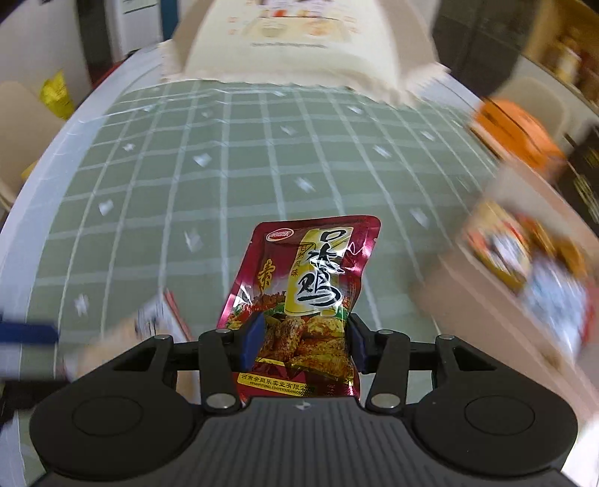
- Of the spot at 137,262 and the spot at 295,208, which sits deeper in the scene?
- The spot at 295,208 is the more distant one.
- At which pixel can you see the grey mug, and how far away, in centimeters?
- There isn't a grey mug in this view.
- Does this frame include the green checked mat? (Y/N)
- Y
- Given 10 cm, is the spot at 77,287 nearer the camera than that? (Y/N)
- N
